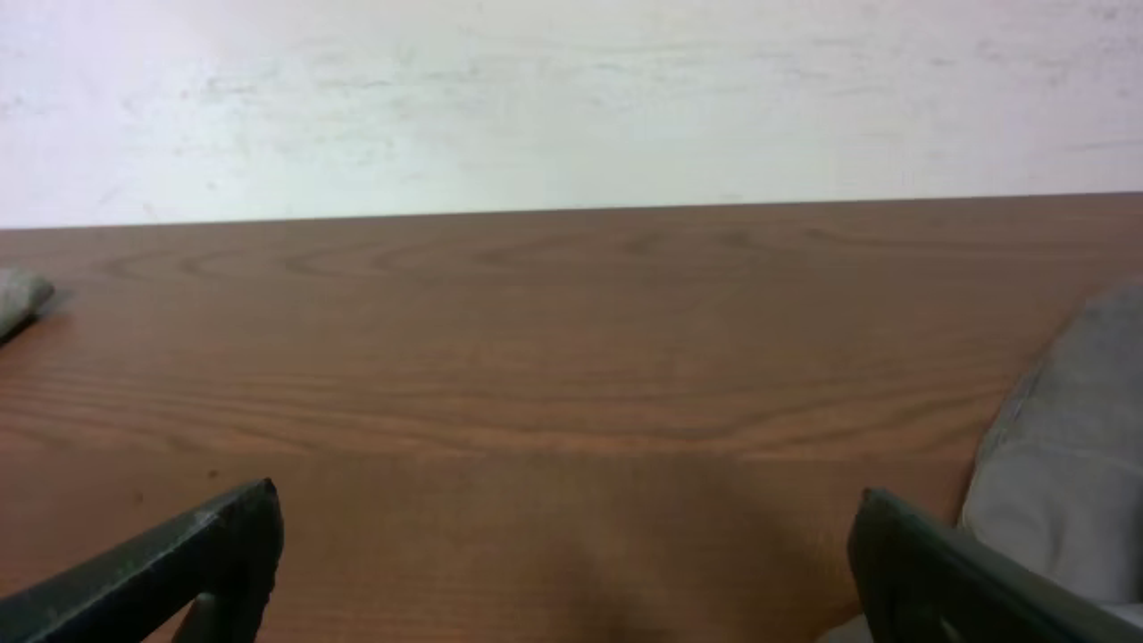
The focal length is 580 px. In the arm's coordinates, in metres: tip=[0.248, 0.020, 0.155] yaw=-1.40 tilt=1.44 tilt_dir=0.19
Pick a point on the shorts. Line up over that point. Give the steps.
Shorts: pixel (1072, 454)
Spot straight below the gripper: below the image
Error right in the image ≈ 0.241 m
Error up in the image ≈ 0.154 m
Image right, in the arm's axes = (cos(yaw), sin(yaw)) = (cos(-1.40), sin(-1.40)) = (0.170, -0.985)
Image up, in the arm's axes = (-sin(yaw), cos(yaw)) = (0.985, 0.170)
Move = error right * image right + error up * image up = 0.241 * (0.170, -0.985) + 0.154 * (0.985, 0.170) = (0.193, -0.211) m
Goal = tip + move = (0.248, 0.020) + (0.193, -0.211) = (0.441, -0.191) m
Length of the move = sqrt(0.193^2 + (-0.211)^2) = 0.286 m
Already lined up (within 0.02 m)? 0.286 >= 0.02, so no
